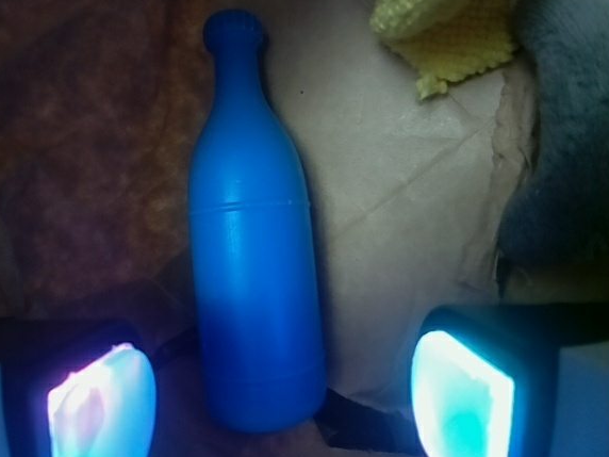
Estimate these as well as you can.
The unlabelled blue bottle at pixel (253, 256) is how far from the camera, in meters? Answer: Approximately 0.087m
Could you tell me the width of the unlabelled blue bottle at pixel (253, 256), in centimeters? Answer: Approximately 3.2cm
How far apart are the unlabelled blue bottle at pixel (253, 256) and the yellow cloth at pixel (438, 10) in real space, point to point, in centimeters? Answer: Approximately 6.6cm
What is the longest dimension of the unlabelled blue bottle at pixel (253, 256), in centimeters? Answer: Approximately 11.1cm
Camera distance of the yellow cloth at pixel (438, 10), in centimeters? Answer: Approximately 6.7cm
